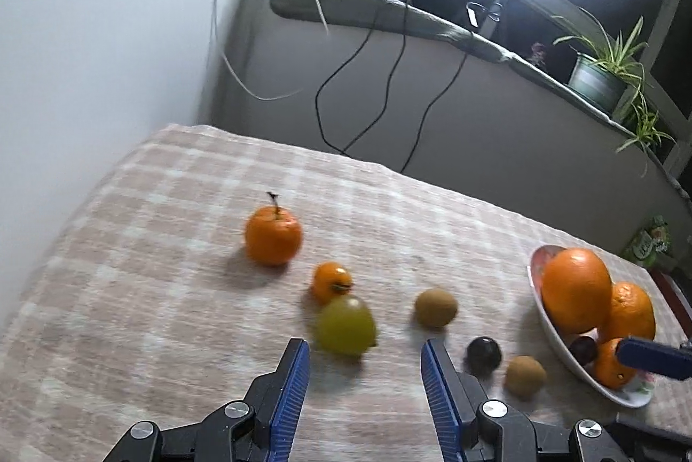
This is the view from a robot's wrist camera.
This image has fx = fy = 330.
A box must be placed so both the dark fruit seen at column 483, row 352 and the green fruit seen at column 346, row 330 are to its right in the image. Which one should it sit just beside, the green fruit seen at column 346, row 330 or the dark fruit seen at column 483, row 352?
the green fruit

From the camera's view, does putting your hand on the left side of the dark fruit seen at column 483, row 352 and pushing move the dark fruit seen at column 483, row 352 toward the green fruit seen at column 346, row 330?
no

